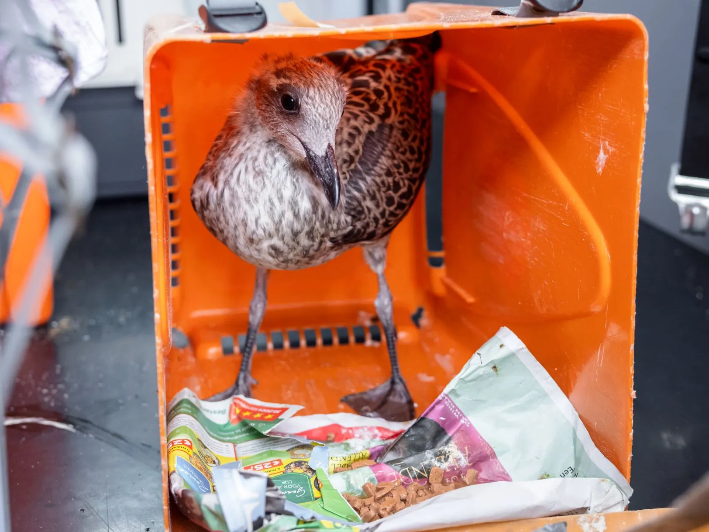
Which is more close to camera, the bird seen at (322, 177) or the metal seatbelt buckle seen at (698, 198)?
Pretty sure it's the bird.
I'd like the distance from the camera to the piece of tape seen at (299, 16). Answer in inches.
Roughly 33.5 in from the viewpoint.
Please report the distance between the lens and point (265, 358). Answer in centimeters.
Roughly 115.7 cm.
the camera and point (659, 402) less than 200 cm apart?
Yes.
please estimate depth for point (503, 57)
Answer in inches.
Close to 40.7 in.
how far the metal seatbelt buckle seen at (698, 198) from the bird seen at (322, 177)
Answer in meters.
Roughly 0.407 m.
